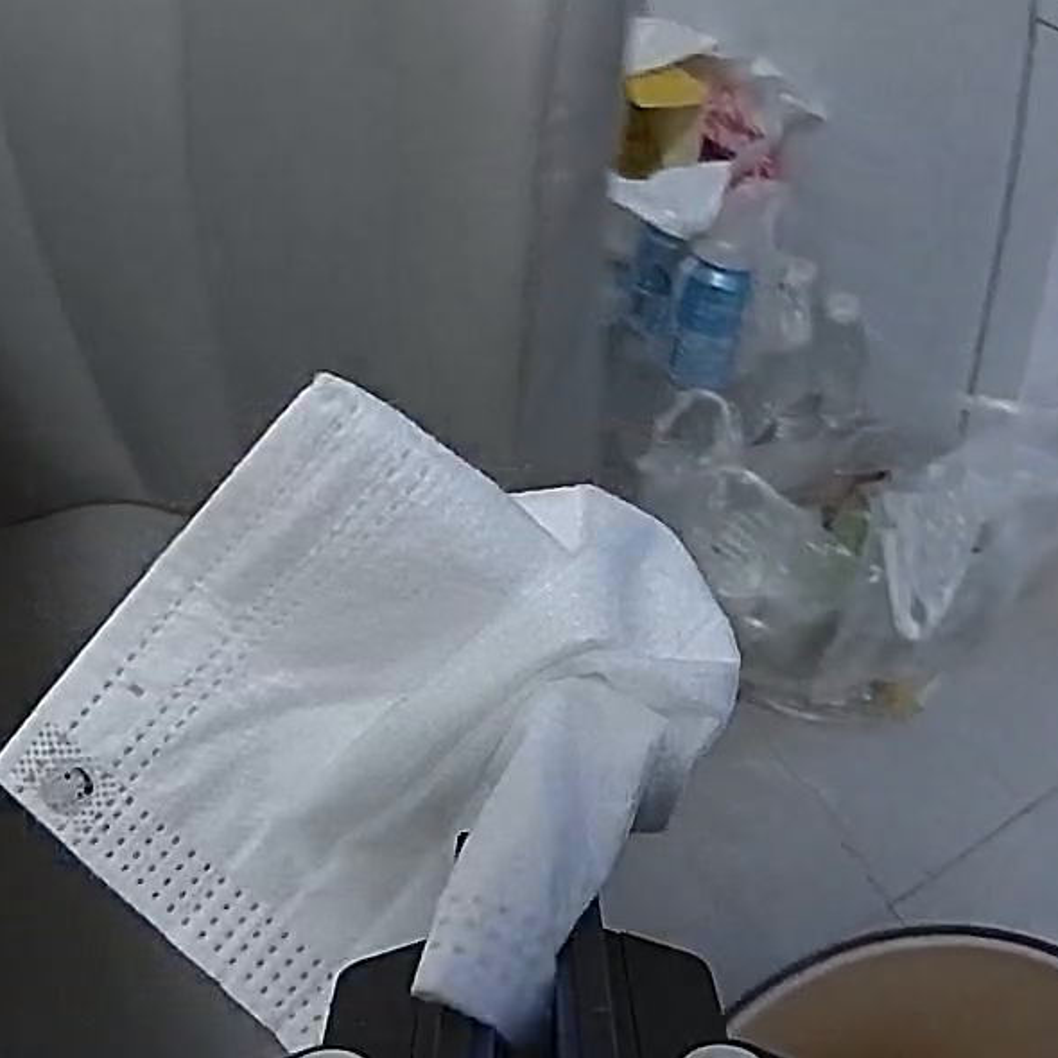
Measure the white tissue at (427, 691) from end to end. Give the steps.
Actual size ≈ 7.0 cm
Opposite edges: (199, 968), (595, 488)
Size in the image = √((595 - 199)² + (968 - 488)²) = 622 px
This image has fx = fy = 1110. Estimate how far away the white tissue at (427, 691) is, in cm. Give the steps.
Depth = focal length · actual size / size in the image = 1110 · 7.0 / 622 = 12.5 cm
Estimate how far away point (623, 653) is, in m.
0.116
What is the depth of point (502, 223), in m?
0.241
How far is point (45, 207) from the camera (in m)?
0.468
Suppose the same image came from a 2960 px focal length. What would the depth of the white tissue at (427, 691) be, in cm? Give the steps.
Depth = focal length · actual size / size in the image = 2960 · 7.0 / 622 = 33.3 cm
